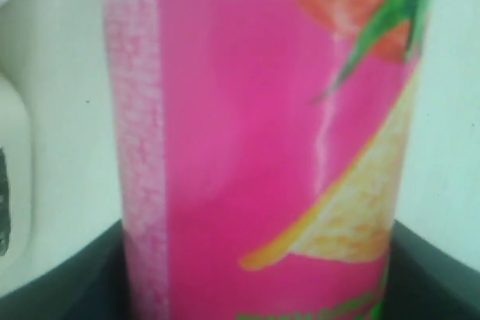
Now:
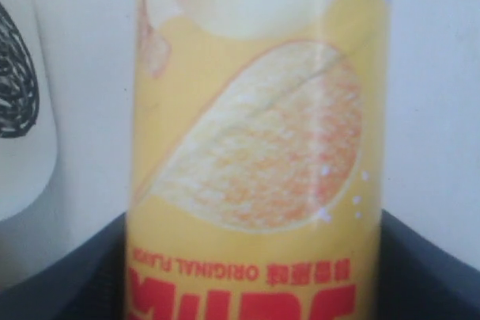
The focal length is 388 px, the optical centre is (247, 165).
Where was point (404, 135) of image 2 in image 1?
out of view
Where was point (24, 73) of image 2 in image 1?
out of view
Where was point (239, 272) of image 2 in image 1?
moved
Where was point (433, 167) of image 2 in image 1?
out of view
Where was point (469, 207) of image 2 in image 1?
out of view
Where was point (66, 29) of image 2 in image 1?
out of view
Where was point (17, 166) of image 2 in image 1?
out of view
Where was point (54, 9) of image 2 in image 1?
out of view
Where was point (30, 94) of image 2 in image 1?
out of view
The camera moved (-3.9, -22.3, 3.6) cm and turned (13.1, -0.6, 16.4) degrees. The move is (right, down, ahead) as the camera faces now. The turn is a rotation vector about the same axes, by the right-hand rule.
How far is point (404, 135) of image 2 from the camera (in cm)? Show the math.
In image 1: out of view, so can't triangulate
Estimated depth ≈ 19.0 cm
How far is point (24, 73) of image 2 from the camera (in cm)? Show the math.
In image 1: out of view, so can't triangulate
Estimated depth ≈ 19.6 cm
